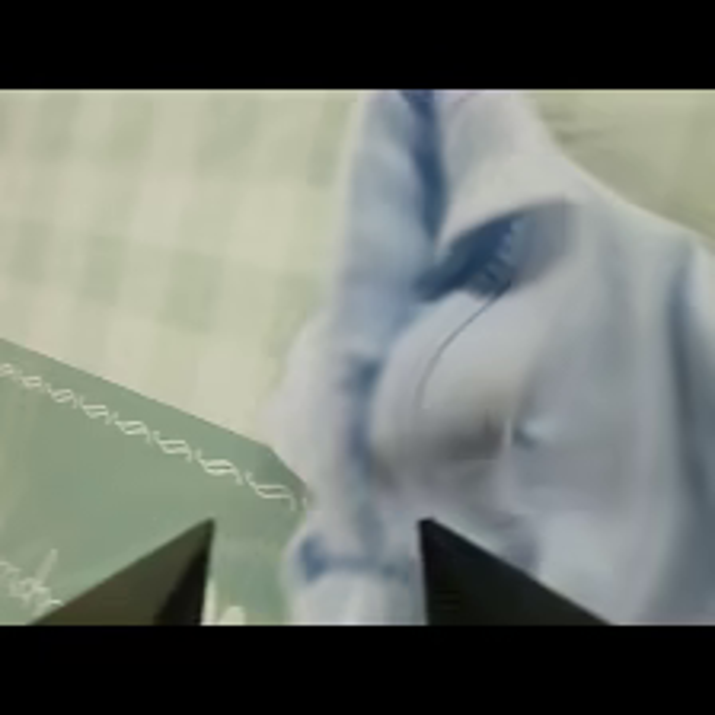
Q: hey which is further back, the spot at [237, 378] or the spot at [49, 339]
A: The spot at [49, 339] is the farther one.
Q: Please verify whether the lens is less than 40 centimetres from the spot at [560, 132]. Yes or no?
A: yes
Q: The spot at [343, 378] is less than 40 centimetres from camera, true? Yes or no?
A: yes
